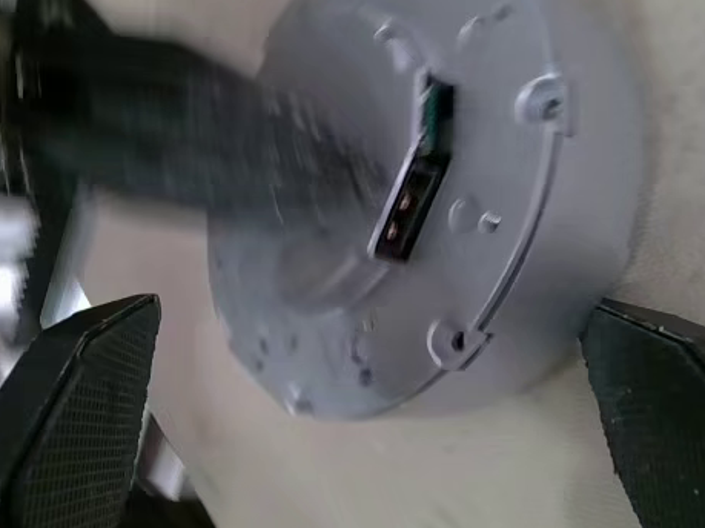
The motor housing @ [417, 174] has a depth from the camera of 9.7 centimetres.
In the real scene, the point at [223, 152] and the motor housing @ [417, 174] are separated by 3.2 centimetres, point to point.
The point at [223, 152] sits 9.8 centimetres from the camera.
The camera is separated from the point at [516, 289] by 9.1 centimetres.
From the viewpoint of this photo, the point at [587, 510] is 10.1 centimetres away.
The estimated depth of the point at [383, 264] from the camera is 10.1 centimetres.
